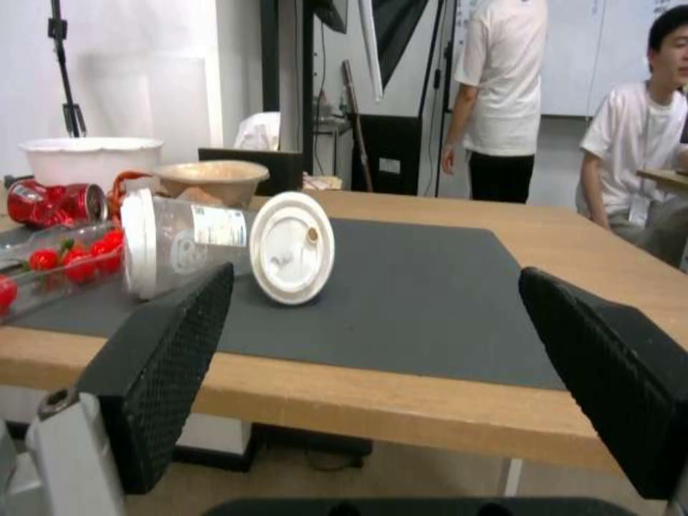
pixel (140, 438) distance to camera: 0.065 m
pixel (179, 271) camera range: 0.346 m
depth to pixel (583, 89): 2.245 m
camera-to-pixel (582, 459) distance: 0.218 m
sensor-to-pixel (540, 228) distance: 0.614 m
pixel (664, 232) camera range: 1.401 m
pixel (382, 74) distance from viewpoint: 1.255 m
